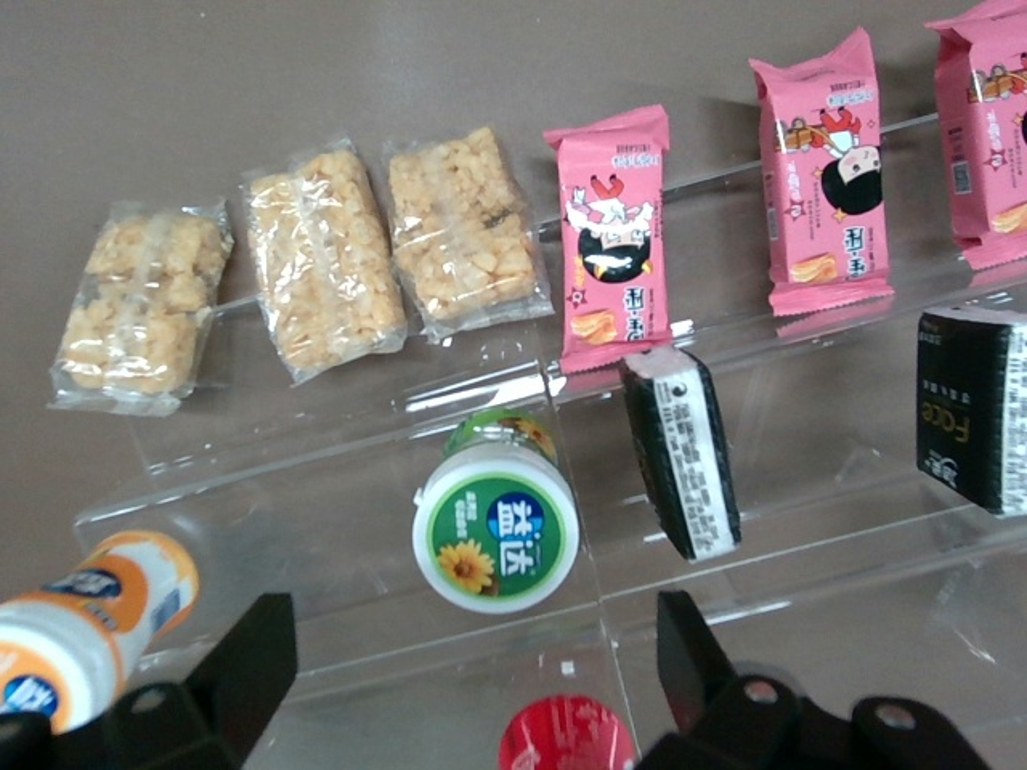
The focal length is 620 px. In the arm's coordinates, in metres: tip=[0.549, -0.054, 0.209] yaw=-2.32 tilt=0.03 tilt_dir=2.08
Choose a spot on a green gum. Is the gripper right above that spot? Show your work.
Green gum: pixel (493, 517)
Where the gripper would land: (492, 526)
Gap right in the image ≈ 0.000 m
Gap up in the image ≈ 0.003 m
Image right, in the arm's axes = (cos(yaw), sin(yaw)) = (cos(-2.32), sin(-2.32)) = (-0.681, -0.732)
Image up, in the arm's axes = (-sin(yaw), cos(yaw)) = (0.732, -0.681)
Move = gap right × image right + gap up × image up = 0.000 × (-0.681, -0.732) + 0.003 × (0.732, -0.681) = (0.002, -0.002) m
New position = tip + move = (0.549, -0.054) + (0.002, -0.002) = (0.551, -0.056) m
Length of the move = √(0.002² + (-0.002)²) = 0.003 m
Lined up (within 0.02 m)? 0.003 < 0.02, so yes
